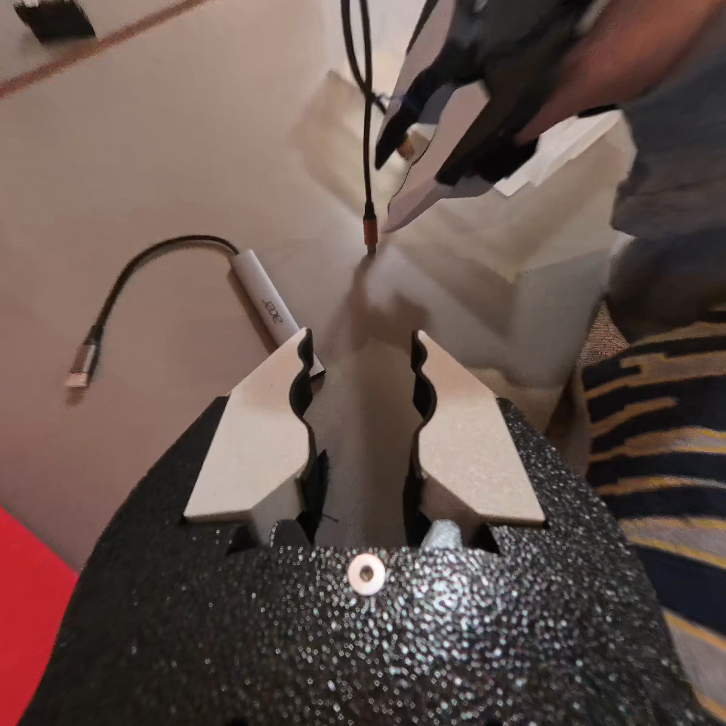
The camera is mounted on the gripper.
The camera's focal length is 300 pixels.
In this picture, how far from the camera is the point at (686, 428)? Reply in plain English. I'd estimate 14.1 centimetres.
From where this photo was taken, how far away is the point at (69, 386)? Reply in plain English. The depth is 20.6 centimetres.
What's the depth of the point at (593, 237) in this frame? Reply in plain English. It's roughly 28.9 centimetres from the lens.
